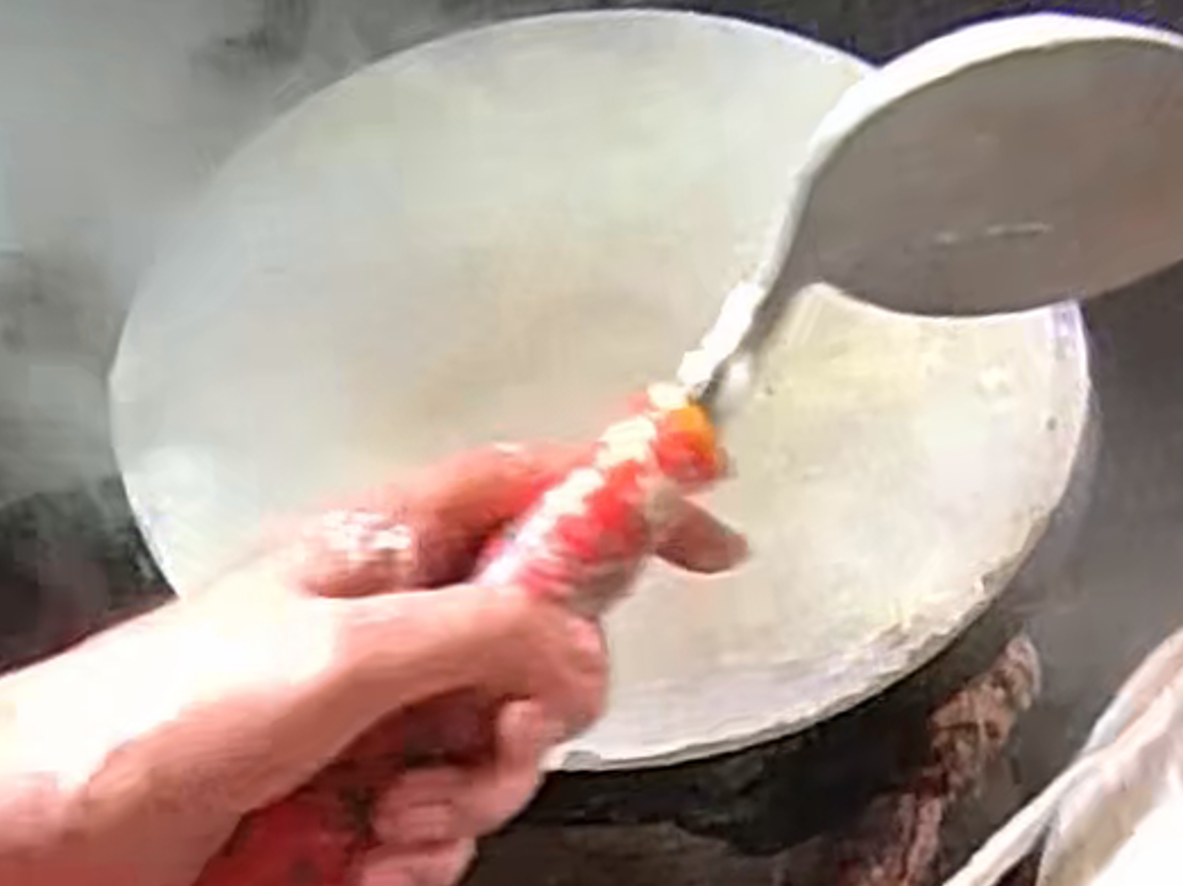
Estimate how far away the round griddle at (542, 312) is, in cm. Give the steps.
Endpoints: (109, 385), (1091, 385)
Real size ≈ 41.1 cm
Apparent size = 1091 − 109 = 982 px
Focal length ≈ 1670 px
Depth = focal length × real size / apparent size = 1670 × 41.1 / 982 = 69.9 cm
